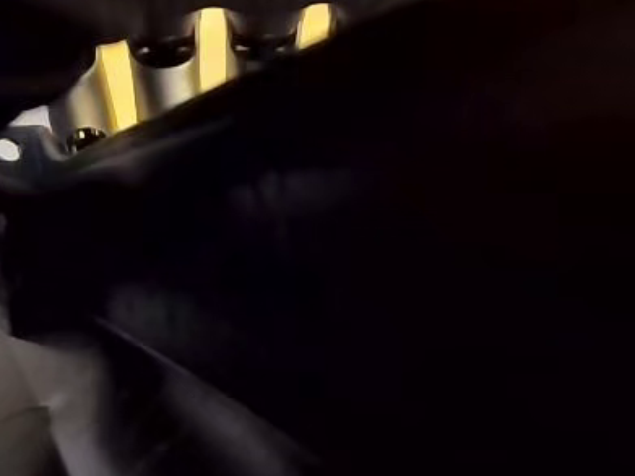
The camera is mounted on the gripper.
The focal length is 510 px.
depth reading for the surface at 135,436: 76 millimetres.
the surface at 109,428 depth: 78 millimetres.
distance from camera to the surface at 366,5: 74 millimetres.
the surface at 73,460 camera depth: 73 millimetres.
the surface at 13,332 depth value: 100 millimetres.
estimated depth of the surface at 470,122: 66 millimetres.
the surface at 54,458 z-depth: 75 millimetres.
